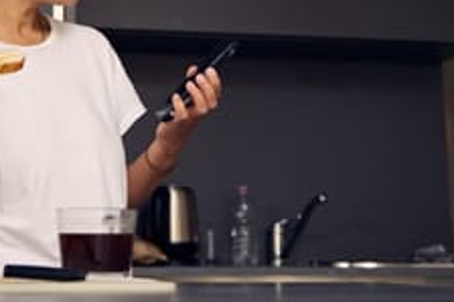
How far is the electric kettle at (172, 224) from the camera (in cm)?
310.4
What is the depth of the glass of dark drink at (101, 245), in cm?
107.4
